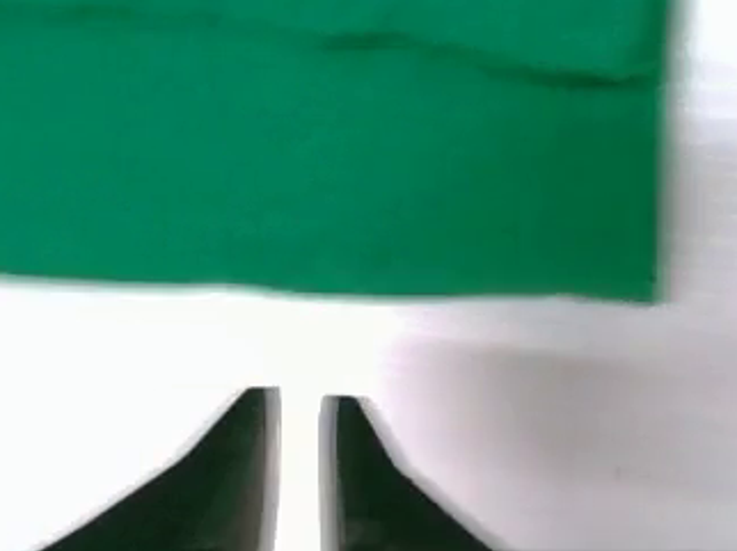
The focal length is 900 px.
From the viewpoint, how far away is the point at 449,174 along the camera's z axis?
0.214 m

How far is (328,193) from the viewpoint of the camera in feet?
0.733

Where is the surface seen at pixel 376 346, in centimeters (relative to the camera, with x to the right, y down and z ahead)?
(0.2, 1.9, 23.6)

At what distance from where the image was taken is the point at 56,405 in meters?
0.274

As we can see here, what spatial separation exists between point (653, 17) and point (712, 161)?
0.110 ft

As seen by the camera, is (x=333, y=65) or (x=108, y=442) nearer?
(x=333, y=65)

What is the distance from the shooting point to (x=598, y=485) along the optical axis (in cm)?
23.3

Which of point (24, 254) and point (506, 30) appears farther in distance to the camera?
point (24, 254)

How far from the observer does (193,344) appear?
0.826ft

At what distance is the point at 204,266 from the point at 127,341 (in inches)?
1.50

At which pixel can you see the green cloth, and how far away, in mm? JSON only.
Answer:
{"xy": [131, 28], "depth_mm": 222}

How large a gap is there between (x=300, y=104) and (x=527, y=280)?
0.069 metres

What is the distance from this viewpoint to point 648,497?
0.230 meters

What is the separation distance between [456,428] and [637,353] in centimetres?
5.1

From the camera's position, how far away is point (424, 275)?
22.5cm

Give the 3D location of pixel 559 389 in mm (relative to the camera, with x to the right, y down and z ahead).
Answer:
(48, 29, 226)

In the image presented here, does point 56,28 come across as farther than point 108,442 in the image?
No

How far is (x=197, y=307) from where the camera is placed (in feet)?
0.810
